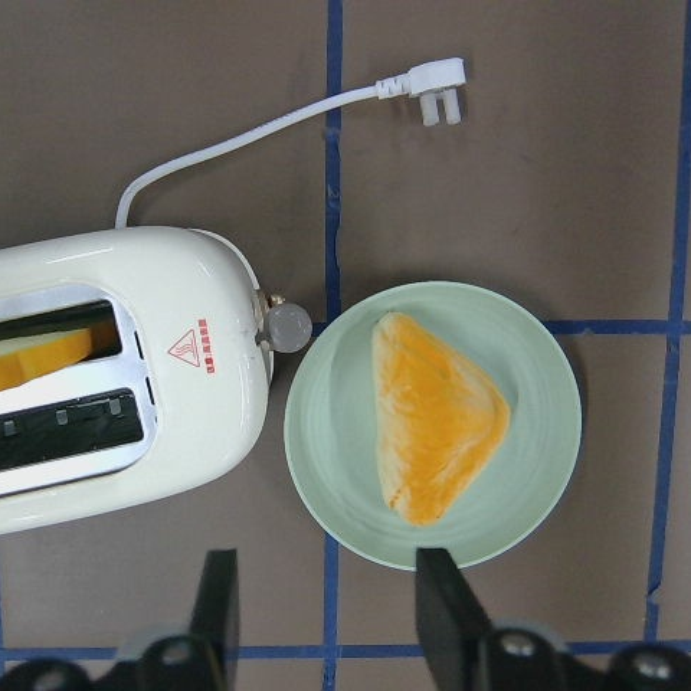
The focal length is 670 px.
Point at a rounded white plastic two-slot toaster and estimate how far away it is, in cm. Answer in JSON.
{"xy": [134, 425], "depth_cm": 33.6}
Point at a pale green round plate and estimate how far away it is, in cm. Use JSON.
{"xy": [328, 432], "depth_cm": 46.2}
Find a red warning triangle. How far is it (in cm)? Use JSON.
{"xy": [184, 349], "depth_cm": 29.9}
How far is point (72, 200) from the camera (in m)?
0.446
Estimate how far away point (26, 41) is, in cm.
43.4
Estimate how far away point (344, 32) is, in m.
0.435
